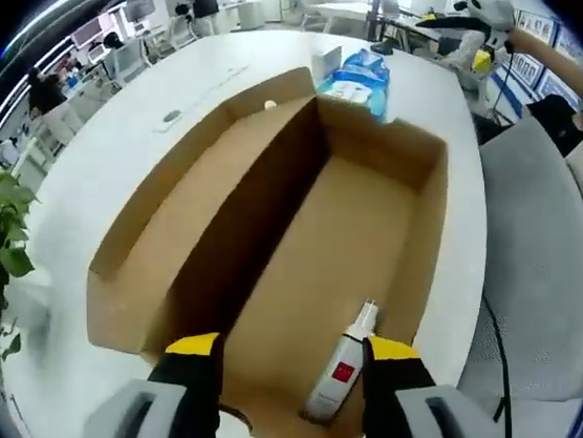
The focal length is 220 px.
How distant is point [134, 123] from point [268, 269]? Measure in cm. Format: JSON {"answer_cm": 49.3}
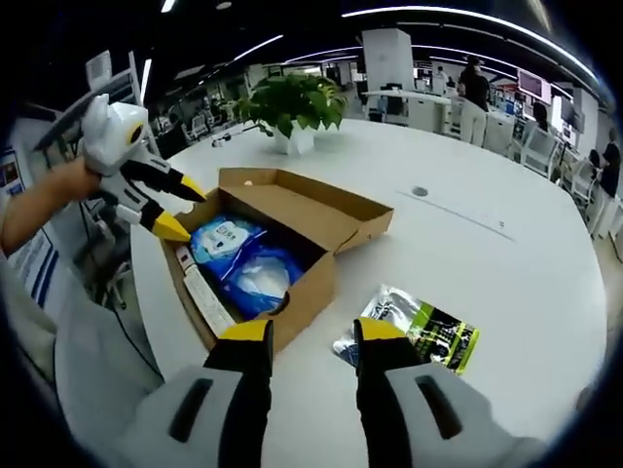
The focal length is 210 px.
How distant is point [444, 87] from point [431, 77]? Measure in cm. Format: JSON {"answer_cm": 42.1}
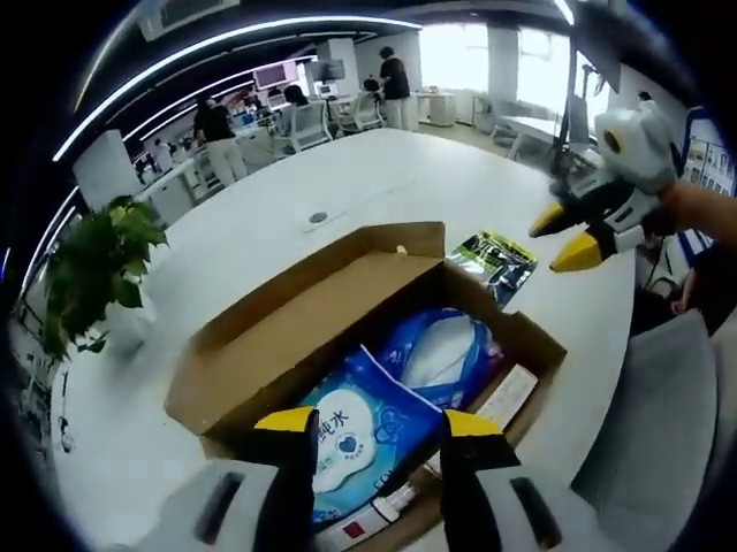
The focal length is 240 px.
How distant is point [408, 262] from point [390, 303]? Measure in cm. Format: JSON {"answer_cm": 6.7}
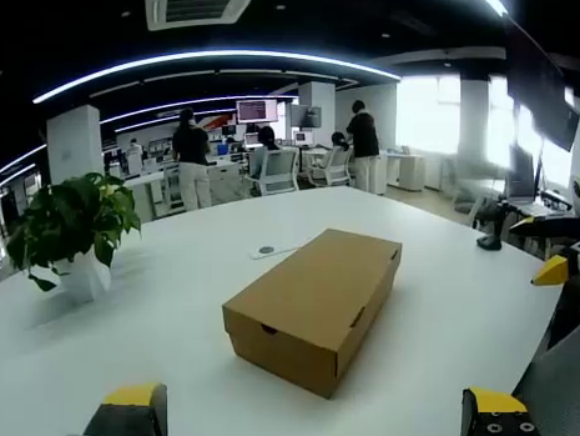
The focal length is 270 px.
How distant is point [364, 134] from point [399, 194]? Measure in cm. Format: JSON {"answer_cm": 139.3}
